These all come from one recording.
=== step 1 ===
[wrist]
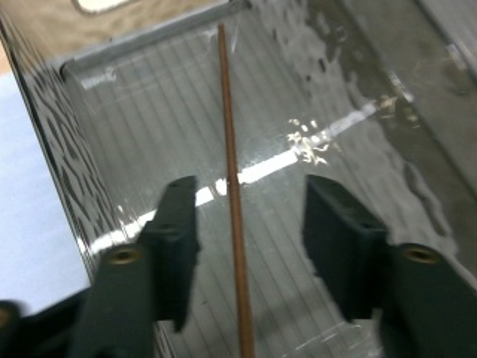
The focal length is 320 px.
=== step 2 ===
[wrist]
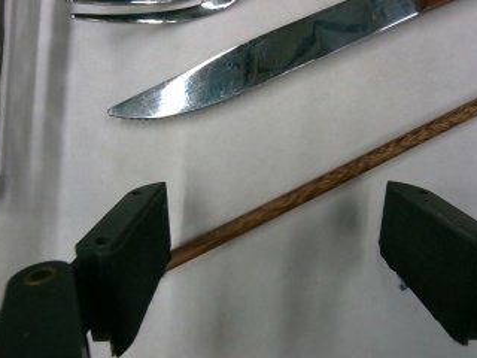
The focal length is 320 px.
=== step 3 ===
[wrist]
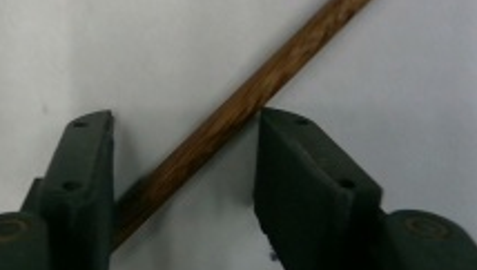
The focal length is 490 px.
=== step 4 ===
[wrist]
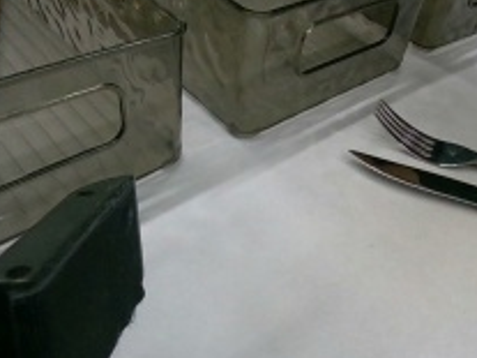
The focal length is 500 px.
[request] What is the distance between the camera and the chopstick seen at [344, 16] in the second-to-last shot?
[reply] around 10.9 centimeters
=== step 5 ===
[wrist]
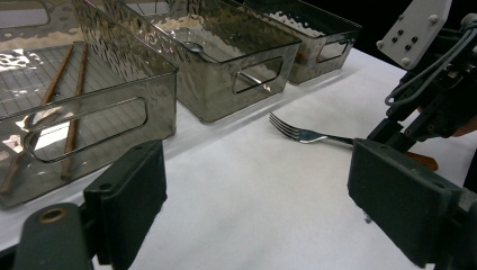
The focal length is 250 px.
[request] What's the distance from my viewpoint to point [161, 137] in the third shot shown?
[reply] around 10.7 centimeters
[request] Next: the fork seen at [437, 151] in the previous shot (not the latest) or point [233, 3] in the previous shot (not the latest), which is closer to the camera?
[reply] point [233, 3] in the previous shot (not the latest)
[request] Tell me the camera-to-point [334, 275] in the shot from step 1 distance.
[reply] around 8.6 centimeters
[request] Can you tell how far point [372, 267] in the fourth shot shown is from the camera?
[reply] around 22.4 centimeters
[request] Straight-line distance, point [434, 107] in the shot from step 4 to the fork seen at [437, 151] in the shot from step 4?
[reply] around 5.0 centimeters
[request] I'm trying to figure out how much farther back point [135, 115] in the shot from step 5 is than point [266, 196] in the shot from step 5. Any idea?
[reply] around 4.1 centimeters
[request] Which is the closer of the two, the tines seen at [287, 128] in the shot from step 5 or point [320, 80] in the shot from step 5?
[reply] the tines seen at [287, 128] in the shot from step 5
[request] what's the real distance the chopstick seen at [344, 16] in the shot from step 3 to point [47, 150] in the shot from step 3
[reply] around 7.1 centimeters
